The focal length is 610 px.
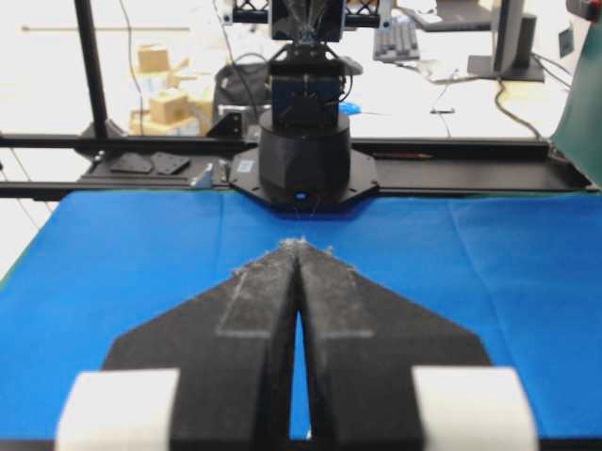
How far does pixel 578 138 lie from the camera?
87.4cm

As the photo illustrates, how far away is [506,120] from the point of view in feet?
3.787

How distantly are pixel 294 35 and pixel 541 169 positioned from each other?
0.426 m

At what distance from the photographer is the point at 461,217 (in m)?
0.747

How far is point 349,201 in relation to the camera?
0.756 meters

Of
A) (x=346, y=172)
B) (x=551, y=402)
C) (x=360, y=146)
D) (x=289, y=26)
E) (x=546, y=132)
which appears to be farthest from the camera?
(x=546, y=132)

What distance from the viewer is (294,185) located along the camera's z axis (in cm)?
76.4

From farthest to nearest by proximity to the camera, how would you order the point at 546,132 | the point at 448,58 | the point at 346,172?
the point at 448,58
the point at 546,132
the point at 346,172

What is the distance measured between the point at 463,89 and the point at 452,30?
571 millimetres

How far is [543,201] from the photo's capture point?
2.546 ft

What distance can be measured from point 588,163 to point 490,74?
22.78 inches

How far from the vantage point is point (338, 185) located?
78.0 centimetres

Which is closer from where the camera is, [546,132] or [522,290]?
[522,290]

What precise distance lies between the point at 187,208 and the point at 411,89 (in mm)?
708

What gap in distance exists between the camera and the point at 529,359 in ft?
1.752

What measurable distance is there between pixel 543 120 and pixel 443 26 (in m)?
0.737

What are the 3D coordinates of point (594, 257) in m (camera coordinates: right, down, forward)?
(0.324, 0.035, 0.675)

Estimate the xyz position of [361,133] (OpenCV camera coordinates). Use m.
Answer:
(0.107, -0.163, 1.086)

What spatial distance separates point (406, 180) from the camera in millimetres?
849

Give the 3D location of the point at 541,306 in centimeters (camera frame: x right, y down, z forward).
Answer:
(23.5, 7.9, 59.9)

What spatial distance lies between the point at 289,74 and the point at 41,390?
0.440 m

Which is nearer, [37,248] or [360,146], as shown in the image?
[37,248]

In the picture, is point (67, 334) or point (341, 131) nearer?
point (67, 334)
